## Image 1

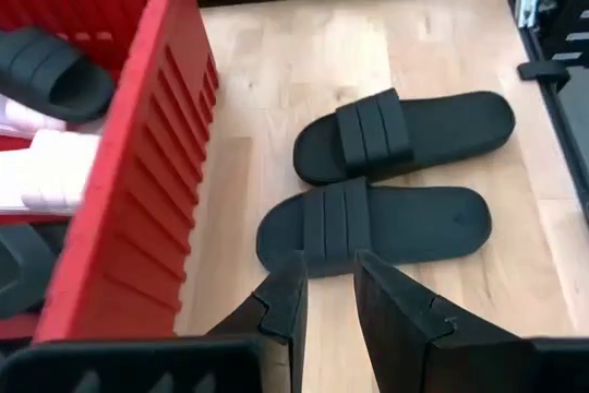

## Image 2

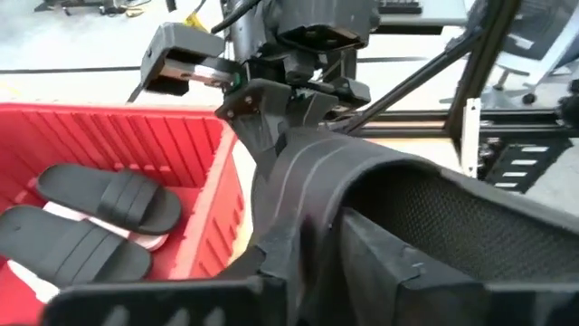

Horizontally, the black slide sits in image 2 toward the left.
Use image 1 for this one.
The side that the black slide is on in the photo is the right.
